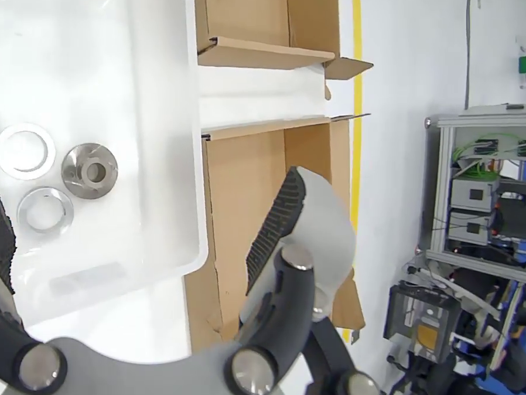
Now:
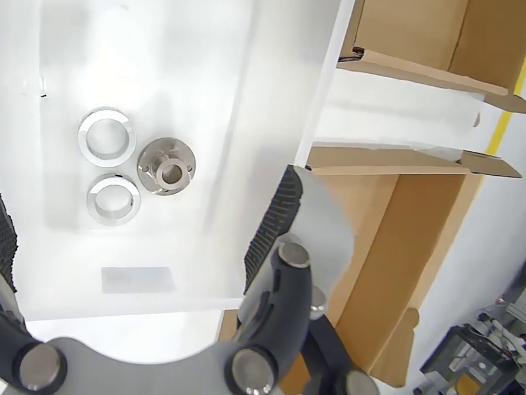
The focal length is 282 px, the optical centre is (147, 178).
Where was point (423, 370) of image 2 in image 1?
[386, 335]
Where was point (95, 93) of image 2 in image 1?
[5, 112]
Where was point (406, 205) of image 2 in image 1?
[299, 162]
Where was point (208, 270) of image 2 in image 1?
[154, 250]
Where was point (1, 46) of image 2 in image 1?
out of view
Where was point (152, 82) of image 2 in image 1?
[58, 95]
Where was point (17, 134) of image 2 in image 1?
out of view
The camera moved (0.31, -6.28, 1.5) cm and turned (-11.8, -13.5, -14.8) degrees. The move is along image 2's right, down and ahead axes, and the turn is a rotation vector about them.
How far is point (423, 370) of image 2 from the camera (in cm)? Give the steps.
Match in image 1: (386, 335)
Lens distortion: too large to triangulate
Estimated depth: about 196.3 cm
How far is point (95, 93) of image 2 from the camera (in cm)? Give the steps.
Match in image 1: (5, 112)
Lens distortion: small
Corrected for the turn = (5, 112) rotated by (11.8, 13.5, 14.8) degrees = (101, 28)
Shift in y = 28 - 93 = -65 px
Pixels from centre = 28 - 178 = -150 px
Depth = (focal length * move down - pixels from centre * move ahead) / shift = (282 * (-6.28) - (-150) * 1.5) / (-65) = (-1770.96 - (-225)) / (-65) = -1545.96 / (-65) = 23.8 cm
